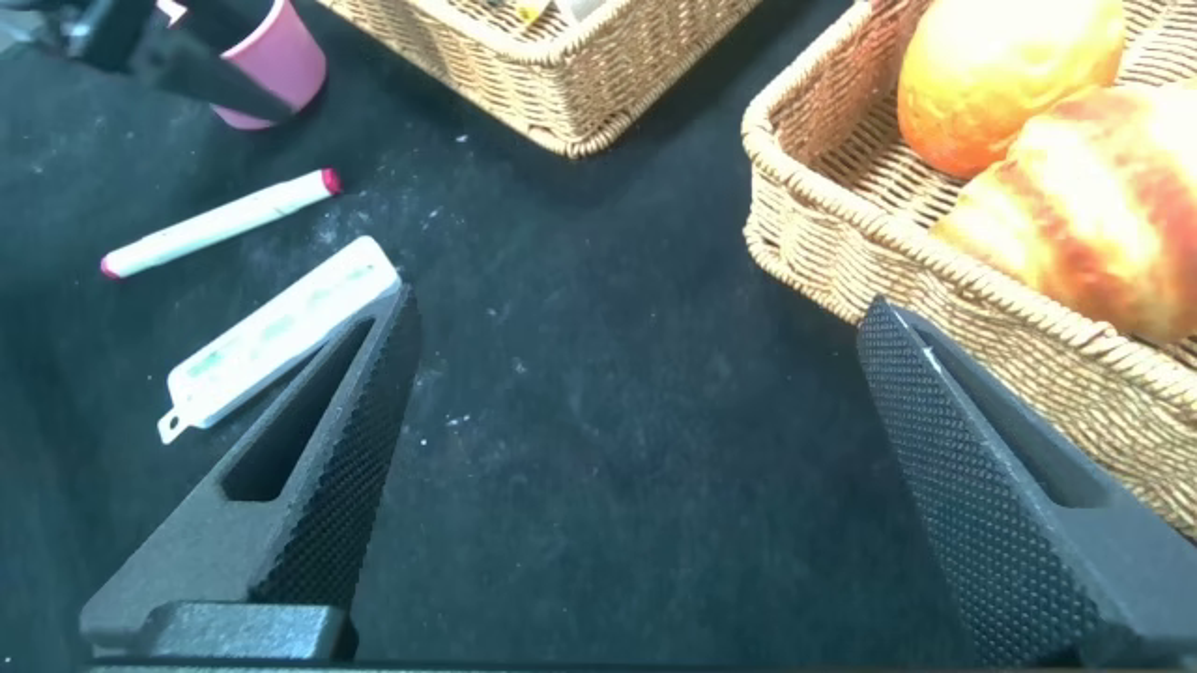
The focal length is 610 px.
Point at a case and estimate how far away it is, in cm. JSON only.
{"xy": [281, 337], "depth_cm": 30.5}
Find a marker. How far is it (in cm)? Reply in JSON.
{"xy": [214, 223], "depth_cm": 35.7}
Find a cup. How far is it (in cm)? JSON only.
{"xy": [272, 68], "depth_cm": 37.5}
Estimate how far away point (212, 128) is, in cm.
42.3
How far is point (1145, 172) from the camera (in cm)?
17.7
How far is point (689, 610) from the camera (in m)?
0.22
